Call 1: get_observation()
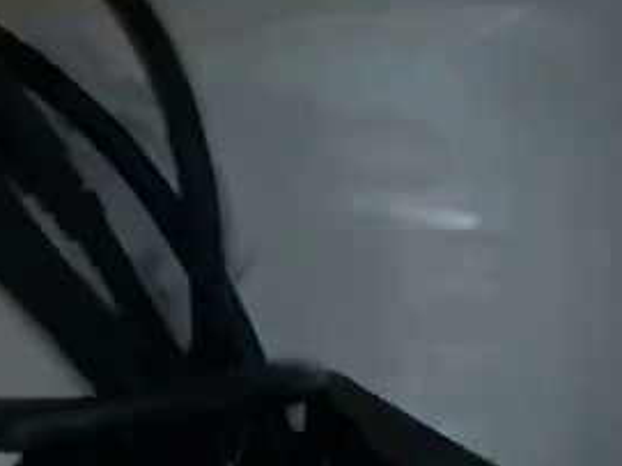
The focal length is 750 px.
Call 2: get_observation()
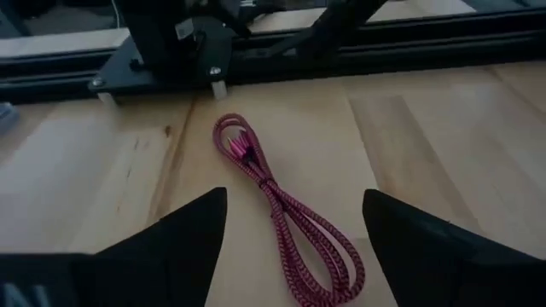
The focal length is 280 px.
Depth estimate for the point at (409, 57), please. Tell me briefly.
That's 0.258 m.

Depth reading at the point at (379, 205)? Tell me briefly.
The depth is 0.094 m.

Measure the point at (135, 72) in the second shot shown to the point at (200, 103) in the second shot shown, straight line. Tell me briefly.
It's about 0.070 m.

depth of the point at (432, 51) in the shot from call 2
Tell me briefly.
0.255 m.

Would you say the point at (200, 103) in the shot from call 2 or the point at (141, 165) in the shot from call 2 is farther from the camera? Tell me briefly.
It's the point at (200, 103) in the shot from call 2.

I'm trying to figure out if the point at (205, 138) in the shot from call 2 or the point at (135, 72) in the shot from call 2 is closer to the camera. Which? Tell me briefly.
The point at (205, 138) in the shot from call 2.

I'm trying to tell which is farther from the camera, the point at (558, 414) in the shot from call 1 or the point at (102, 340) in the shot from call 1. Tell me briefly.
The farther one is the point at (558, 414) in the shot from call 1.

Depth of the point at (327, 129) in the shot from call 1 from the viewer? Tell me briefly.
Roughly 0.124 m from the viewpoint.

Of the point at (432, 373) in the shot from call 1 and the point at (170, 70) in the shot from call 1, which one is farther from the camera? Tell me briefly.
The point at (432, 373) in the shot from call 1 is further.

